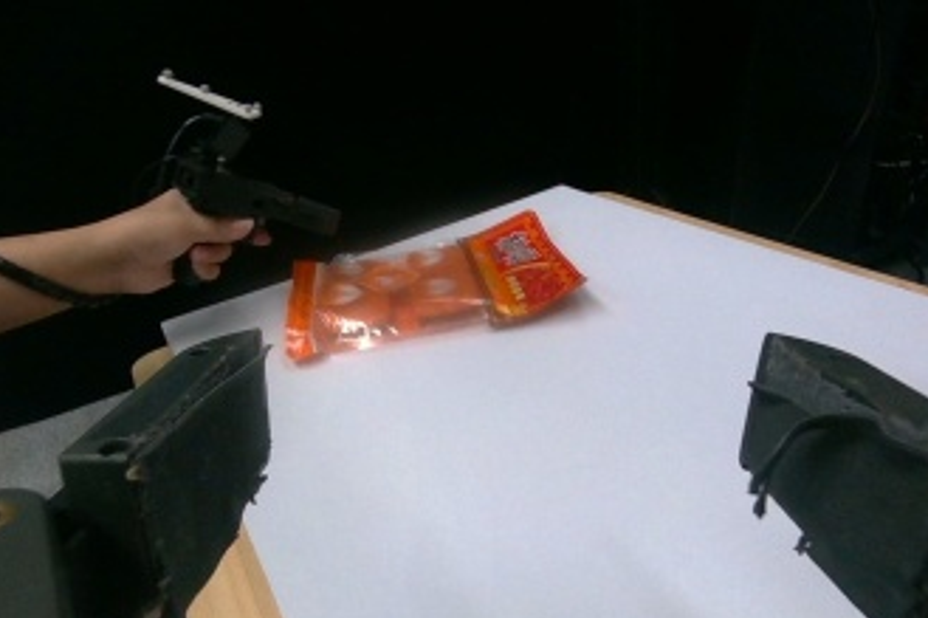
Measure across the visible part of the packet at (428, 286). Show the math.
Real size ≈ 25.4 cm
Edge pixels: (290, 316), (566, 257)
Size in the image = √((566 - 290)² + (316 - 257)²) = 282 px
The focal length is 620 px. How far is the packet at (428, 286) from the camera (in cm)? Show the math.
Depth = focal length · real size / size in the image = 620 · 25.4 / 282 = 55.8 cm
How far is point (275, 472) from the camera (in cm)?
39.2
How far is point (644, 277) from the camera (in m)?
0.541
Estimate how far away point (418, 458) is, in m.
0.384
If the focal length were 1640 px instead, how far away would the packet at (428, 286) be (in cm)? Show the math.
Depth = focal length · real size / size in the image = 1640 · 25.4 / 282 = 147.7 cm
